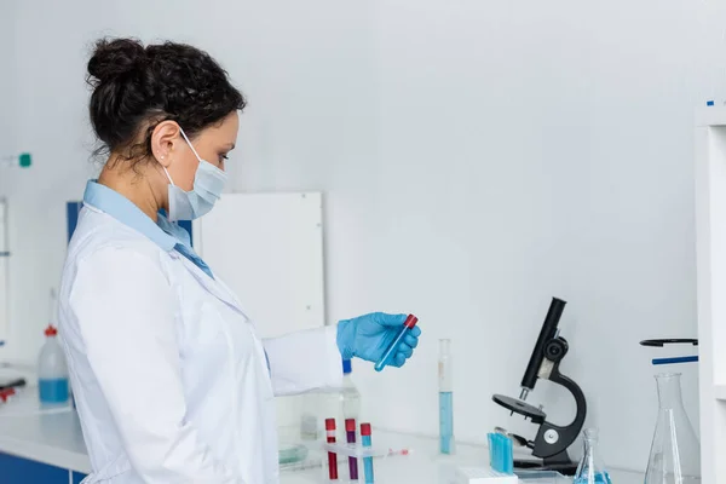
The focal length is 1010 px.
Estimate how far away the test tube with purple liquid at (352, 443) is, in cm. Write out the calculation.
Opposite edges: (350, 418), (353, 482)
True span ≈ 12.0 cm
Apparent span = √((353 − 350)² + (482 − 418)²) = 64 px
Depth = focal length × true span / apparent span = 1010 × 12.0 / 64 = 189.4 cm
